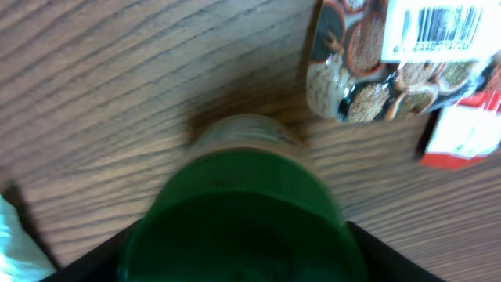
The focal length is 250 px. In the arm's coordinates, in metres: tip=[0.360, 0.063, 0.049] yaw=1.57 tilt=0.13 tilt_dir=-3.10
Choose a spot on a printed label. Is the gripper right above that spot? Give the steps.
Printed label: at (439, 30)
Where the gripper would land: (249, 172)
Gap right in the picture ≈ 0.066 m
Gap up in the picture ≈ 0.073 m
Picture right, in the arm's axes = (cos(yaw), sin(yaw)) = (cos(1.57), sin(1.57)) = (0.001, 1.000)
Picture up, in the arm's axes = (-sin(yaw), cos(yaw)) = (-1.000, 0.001)
Move = gap right × picture right + gap up × picture up = 0.066 × (0.001, 1.000) + 0.073 × (-1.000, 0.001) = (-0.073, 0.066) m
New position = tip + move = (0.360, 0.063) + (-0.073, 0.066) = (0.287, 0.129) m
Length of the move = √((-0.073)² + 0.066²) = 0.098 m
Lined up (within 0.02 m)? 0.098 ≥ 0.02, so no
